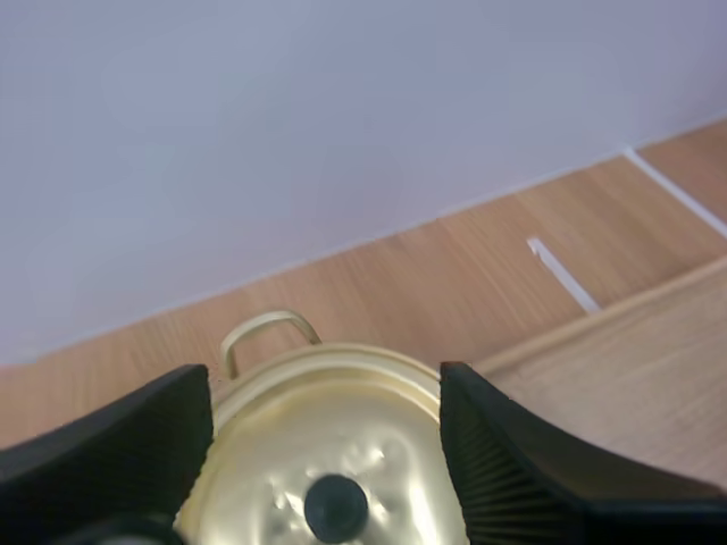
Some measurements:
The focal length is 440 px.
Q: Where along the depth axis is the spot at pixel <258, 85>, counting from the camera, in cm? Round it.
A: 24 cm
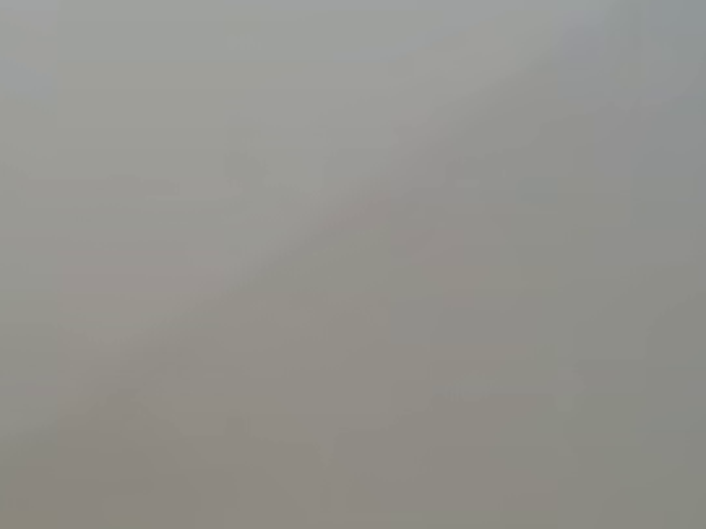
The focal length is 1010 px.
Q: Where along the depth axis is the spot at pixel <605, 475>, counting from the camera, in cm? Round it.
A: 46 cm
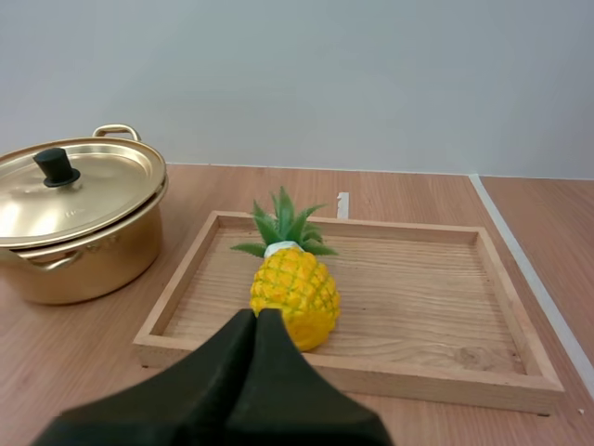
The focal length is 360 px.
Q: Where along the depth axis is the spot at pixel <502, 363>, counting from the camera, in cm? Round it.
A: 23 cm
